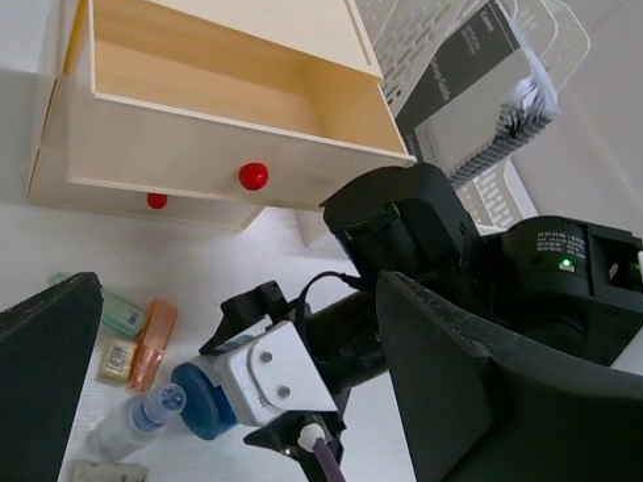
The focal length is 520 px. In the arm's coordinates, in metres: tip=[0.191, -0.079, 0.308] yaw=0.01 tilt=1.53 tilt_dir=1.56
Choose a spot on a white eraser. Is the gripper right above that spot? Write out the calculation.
White eraser: at (95, 478)
Spot straight below the gripper: (55, 471)
Error right in the picture ≈ 0.028 m
Error up in the picture ≈ -0.004 m
Picture right, in the arm's axes = (cos(yaw), sin(yaw)) = (cos(0.01), sin(0.01)) = (1.000, 0.010)
Picture up, in the arm's axes = (-sin(yaw), cos(yaw)) = (-0.010, 1.000)
Move = error right × picture right + error up × picture up = 0.028 × (1.000, 0.010) + (-0.004) × (-0.010, 1.000) = (0.028, -0.004) m
Goal = tip + move = (0.191, -0.079) + (0.028, -0.004) = (0.219, -0.083) m
Distance to move = √(0.028² + (-0.004)²) = 0.028 m
Lined up (within 0.02 m)? 0.028 ≥ 0.02, so no
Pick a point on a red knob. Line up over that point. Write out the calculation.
Red knob: at (253, 174)
Spot straight below the gripper: (55, 471)
Error right in the picture ≈ 0.056 m
Error up in the picture ≈ 0.144 m
Picture right, in the arm's axes = (cos(yaw), sin(yaw)) = (cos(0.01), sin(0.01)) = (1.000, 0.010)
Picture up, in the arm's axes = (-sin(yaw), cos(yaw)) = (-0.010, 1.000)
Move = error right × picture right + error up × picture up = 0.056 × (1.000, 0.010) + 0.144 × (-0.010, 1.000) = (0.055, 0.145) m
Goal = tip + move = (0.191, -0.079) + (0.055, 0.145) = (0.246, 0.066) m
Distance to move = √(0.055² + 0.145²) = 0.155 m
Already lined up (within 0.02 m)? 0.155 ≥ 0.02, so no
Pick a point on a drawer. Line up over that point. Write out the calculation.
Drawer: at (188, 114)
Spot straight below the gripper: (55, 471)
Error right in the picture ≈ 0.000 m
Error up in the picture ≈ 0.140 m
Picture right, in the arm's axes = (cos(yaw), sin(yaw)) = (cos(0.01), sin(0.01)) = (1.000, 0.010)
Picture up, in the arm's axes = (-sin(yaw), cos(yaw)) = (-0.010, 1.000)
Move = error right × picture right + error up × picture up = 0.000 × (1.000, 0.010) + 0.140 × (-0.010, 1.000) = (-0.001, 0.140) m
Goal = tip + move = (0.191, -0.079) + (-0.001, 0.140) = (0.190, 0.061) m
Distance to move = √((-0.001)² + 0.140²) = 0.140 m
Already lined up (within 0.02 m)? 0.140 ≥ 0.02, so no
